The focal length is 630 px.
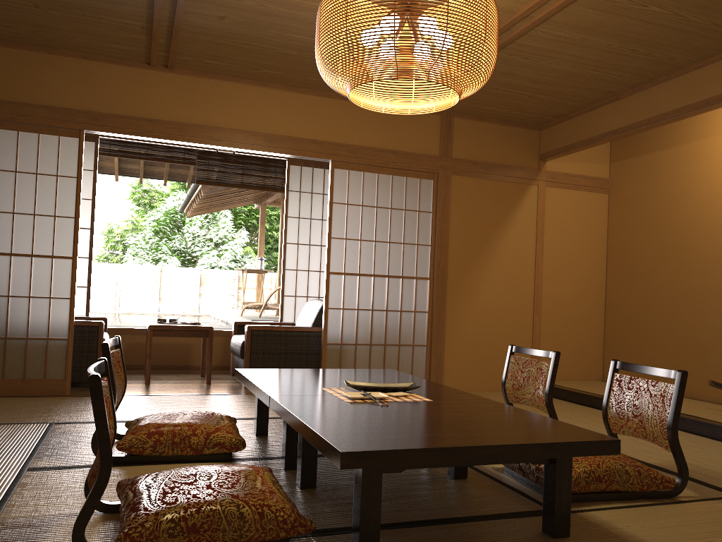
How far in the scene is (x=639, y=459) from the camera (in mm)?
3339

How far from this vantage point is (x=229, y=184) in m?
6.65

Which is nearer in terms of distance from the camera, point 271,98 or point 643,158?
point 271,98

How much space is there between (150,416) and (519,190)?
4.00m

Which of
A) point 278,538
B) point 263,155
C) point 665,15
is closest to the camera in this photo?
point 278,538

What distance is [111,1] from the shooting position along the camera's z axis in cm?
373

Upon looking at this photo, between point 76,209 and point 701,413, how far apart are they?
185 inches

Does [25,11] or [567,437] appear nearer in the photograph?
[567,437]

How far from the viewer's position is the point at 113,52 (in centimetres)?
454

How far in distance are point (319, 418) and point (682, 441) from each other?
8.98 ft

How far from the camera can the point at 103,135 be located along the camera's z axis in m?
6.16

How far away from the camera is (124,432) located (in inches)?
136

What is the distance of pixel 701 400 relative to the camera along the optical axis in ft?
16.6

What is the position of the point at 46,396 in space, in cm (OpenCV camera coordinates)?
(-224, 81, 444)

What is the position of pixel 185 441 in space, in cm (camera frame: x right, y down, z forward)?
(-81, 72, 287)

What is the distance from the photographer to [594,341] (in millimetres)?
6112

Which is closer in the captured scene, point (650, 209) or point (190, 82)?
point (190, 82)

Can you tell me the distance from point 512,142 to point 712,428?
2995 millimetres

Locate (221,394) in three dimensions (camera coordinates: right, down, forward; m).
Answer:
(-1.09, 0.87, 4.91)

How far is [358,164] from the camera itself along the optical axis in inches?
210

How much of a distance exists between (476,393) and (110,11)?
4067 mm

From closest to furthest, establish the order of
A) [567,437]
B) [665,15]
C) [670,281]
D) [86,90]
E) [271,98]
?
[567,437], [665,15], [86,90], [271,98], [670,281]

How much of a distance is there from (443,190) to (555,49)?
1.68m
